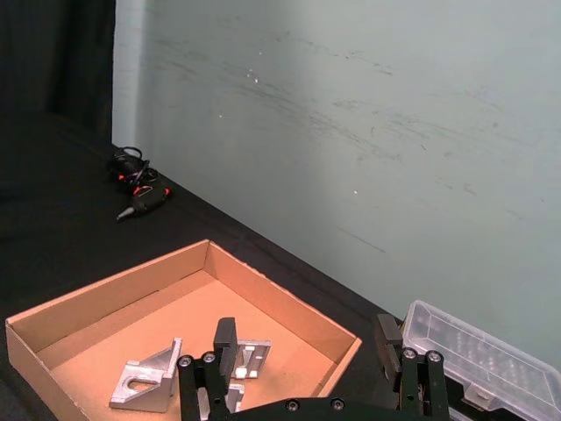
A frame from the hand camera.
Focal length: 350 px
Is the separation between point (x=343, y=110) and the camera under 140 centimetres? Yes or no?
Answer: Yes
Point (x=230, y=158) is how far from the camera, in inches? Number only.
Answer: 34.7
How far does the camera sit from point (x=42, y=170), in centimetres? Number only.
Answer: 50.8
